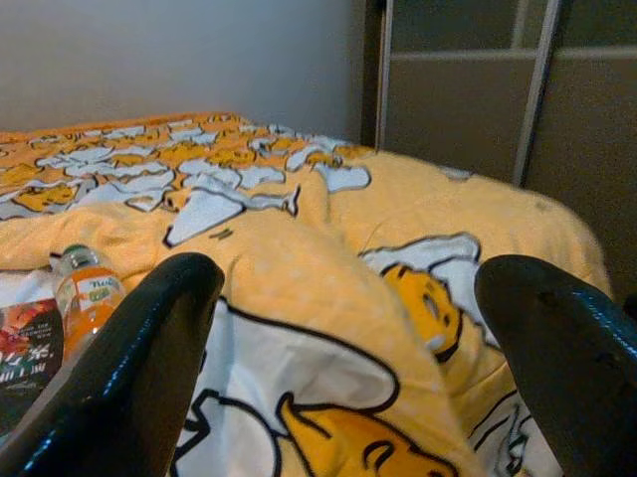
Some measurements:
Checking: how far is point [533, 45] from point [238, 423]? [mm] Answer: 1213
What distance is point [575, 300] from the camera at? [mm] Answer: 73
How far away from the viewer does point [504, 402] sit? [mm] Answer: 411
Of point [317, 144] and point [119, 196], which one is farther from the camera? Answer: point [317, 144]
